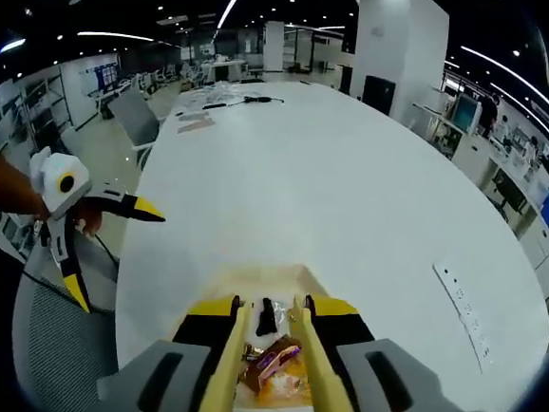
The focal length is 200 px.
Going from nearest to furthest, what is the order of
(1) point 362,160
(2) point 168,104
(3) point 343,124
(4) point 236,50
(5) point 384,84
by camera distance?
(1) point 362,160 < (3) point 343,124 < (5) point 384,84 < (2) point 168,104 < (4) point 236,50

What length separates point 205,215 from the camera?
37.8cm

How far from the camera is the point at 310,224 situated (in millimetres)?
370

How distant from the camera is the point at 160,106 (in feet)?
12.042

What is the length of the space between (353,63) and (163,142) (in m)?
3.210

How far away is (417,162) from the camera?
580 mm

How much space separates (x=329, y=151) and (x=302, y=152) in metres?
0.084

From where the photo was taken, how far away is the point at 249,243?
13.19 inches

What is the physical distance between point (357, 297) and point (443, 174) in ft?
2.088

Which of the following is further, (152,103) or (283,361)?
(152,103)

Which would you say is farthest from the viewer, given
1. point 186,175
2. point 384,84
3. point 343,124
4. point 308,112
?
point 384,84

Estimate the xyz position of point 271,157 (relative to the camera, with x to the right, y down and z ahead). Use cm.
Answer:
(-0.9, -13.3, 53.4)

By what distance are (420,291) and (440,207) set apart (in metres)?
0.297

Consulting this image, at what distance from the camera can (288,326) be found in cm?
23.0

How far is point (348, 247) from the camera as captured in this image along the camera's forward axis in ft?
1.094

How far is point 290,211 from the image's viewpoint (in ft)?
1.284

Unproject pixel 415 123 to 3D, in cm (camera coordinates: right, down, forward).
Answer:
(205.2, -121.2, 222.0)

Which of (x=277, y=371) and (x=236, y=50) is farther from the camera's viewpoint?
(x=236, y=50)

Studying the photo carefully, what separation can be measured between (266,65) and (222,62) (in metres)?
1.476

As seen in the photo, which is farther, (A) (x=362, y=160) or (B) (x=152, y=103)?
(B) (x=152, y=103)

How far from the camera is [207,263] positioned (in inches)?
11.93

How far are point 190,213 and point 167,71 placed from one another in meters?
6.872

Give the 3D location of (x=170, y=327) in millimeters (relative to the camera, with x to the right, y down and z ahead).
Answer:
(-149, 174, 220)
